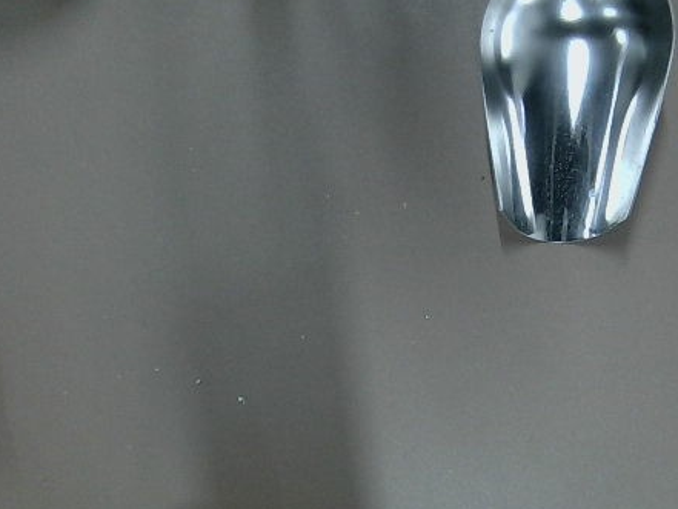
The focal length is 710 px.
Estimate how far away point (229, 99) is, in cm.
40.1
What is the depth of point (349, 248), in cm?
39.8
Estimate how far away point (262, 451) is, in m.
0.401
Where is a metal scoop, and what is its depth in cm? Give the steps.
Pixel: (578, 20)
Edge pixels: (485, 96), (661, 96)
Size in pixels = 661 - 485 = 176 px
Real size ≈ 9.1 cm
Distance = focal length · real size / size in pixels = 710 · 9.1 / 176 = 36.7 cm
